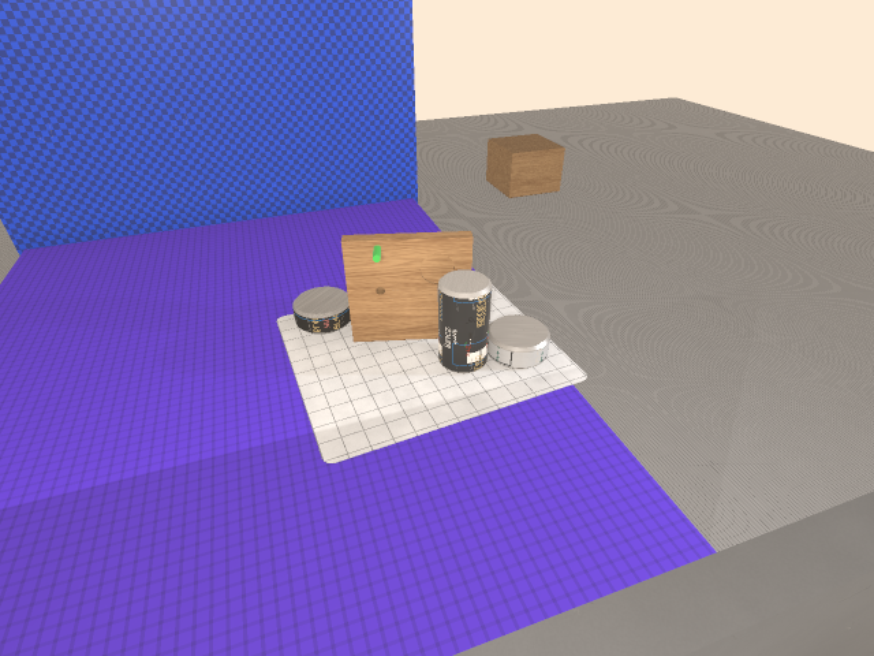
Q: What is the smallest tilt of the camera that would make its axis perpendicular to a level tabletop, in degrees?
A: 55°
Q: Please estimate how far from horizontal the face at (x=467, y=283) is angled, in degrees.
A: 0°
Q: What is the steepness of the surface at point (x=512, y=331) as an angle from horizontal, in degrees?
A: 0°
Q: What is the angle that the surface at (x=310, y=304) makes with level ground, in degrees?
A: 0°
